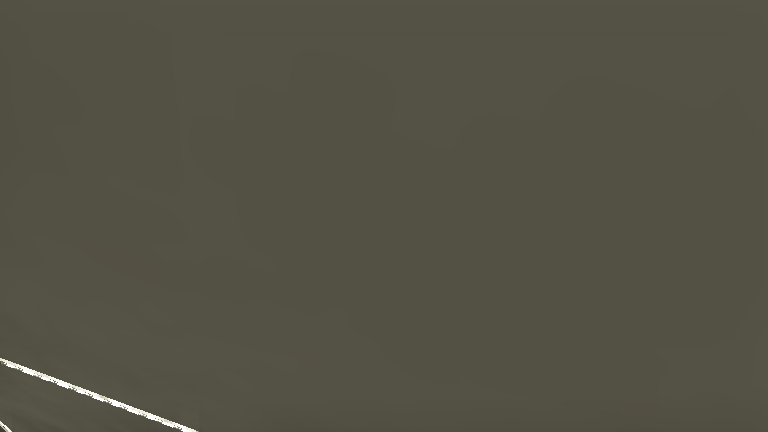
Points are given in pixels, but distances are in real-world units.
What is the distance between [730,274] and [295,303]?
0.328 ft

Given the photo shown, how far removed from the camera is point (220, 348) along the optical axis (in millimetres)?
154

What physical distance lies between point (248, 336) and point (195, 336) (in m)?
0.024

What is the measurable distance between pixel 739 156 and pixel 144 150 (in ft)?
0.367

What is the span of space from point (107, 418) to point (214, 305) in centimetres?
19.1

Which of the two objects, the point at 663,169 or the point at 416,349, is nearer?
the point at 663,169

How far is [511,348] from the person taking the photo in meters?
0.111

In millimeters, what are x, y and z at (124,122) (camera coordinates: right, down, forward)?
(-56, -20, 92)

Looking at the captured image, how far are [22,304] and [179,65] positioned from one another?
6.17 inches

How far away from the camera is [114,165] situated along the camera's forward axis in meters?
0.102

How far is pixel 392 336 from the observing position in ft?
0.397

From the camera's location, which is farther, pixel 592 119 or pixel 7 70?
pixel 7 70

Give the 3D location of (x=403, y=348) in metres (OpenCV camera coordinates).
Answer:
(0.006, 0.038, 0.124)

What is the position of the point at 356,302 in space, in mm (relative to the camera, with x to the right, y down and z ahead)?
(-7, 23, 114)

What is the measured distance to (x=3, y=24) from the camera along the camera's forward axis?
0.083m

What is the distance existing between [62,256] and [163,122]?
8.2 cm

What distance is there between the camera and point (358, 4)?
64 millimetres

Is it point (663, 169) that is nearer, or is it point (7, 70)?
point (663, 169)

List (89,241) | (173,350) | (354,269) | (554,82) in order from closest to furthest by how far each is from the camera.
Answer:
(554,82)
(354,269)
(89,241)
(173,350)

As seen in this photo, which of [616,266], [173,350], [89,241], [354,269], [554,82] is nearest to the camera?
[554,82]

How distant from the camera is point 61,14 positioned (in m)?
0.078

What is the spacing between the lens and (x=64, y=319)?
172 millimetres

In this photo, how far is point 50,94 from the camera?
0.092 m
